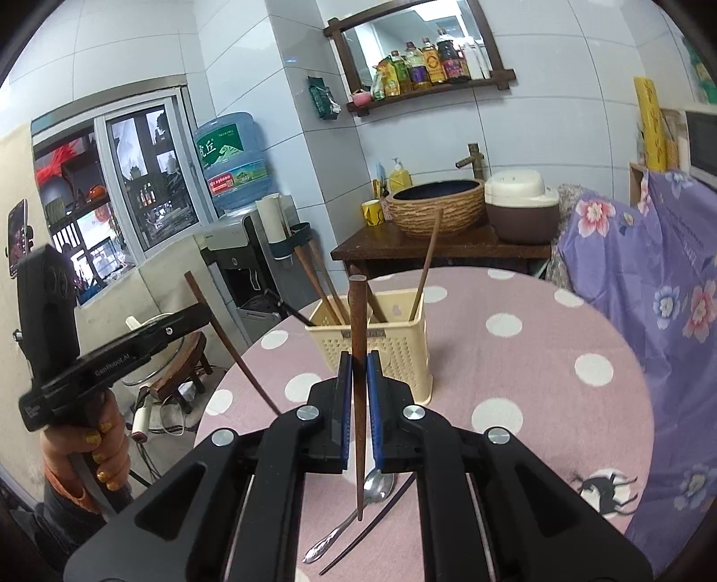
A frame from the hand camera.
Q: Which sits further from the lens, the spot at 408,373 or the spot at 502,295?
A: the spot at 502,295
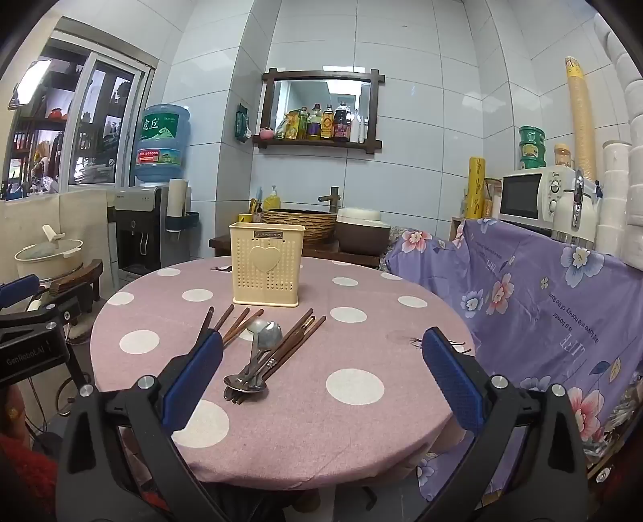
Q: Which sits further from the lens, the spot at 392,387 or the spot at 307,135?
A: the spot at 307,135
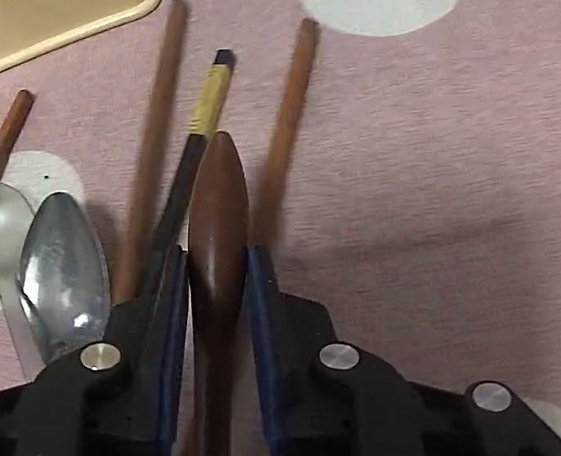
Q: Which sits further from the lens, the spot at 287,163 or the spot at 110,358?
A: the spot at 287,163
